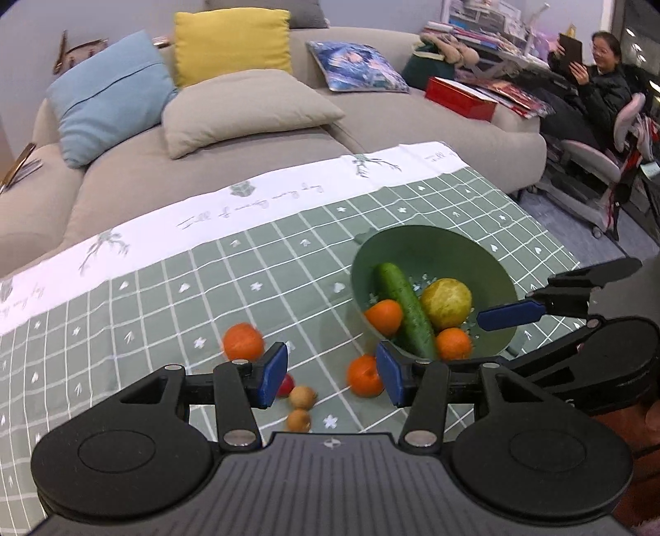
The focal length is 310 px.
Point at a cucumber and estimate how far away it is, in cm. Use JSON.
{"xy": [392, 285], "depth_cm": 35.2}
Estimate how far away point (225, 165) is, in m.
0.617
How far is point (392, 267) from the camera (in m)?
0.368
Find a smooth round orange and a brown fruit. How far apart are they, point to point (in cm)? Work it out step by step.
Smooth round orange: pixel (363, 378), depth ~ 29.4 cm
Brown fruit: pixel (301, 397), depth ~ 28.5 cm
Gap in the image plane ~ 6.4 cm
Depth gap = 29.4 - 28.5 = 0.9 cm
Distance = sqrt(gap in the image plane**2 + depth gap**2) = sqrt(6.4**2 + 0.9**2) = 6.5 cm
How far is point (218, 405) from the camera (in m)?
0.072
